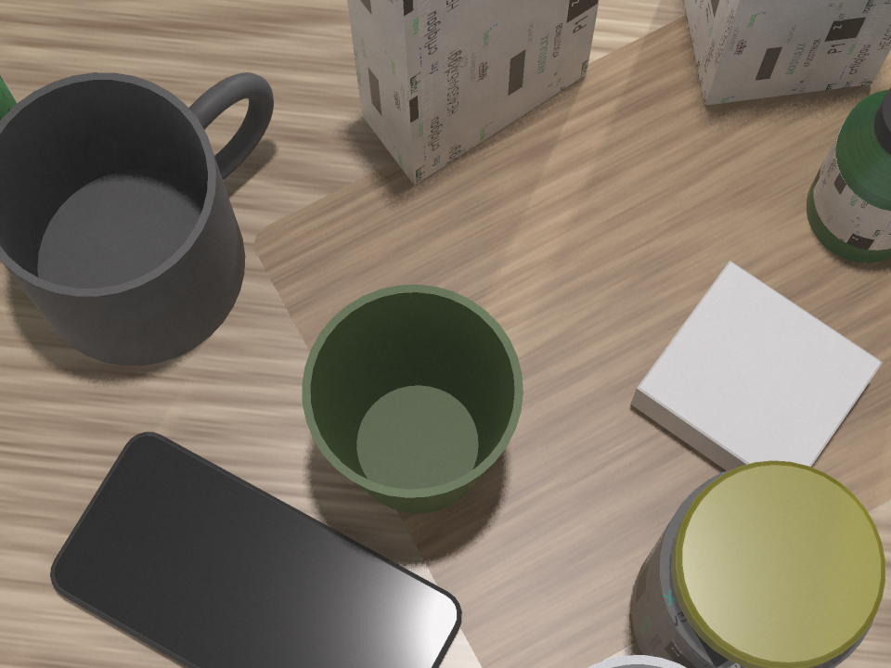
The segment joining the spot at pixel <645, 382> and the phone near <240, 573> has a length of 17.3cm.
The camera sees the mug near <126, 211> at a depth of 69.2cm.
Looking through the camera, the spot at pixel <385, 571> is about 64.2cm away.
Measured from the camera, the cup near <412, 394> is 66.7cm away.
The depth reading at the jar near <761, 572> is 53.0cm.
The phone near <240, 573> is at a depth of 64.2cm.
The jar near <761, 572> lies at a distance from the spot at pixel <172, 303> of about 24.0cm.
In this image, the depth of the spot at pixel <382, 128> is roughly 68.7cm.
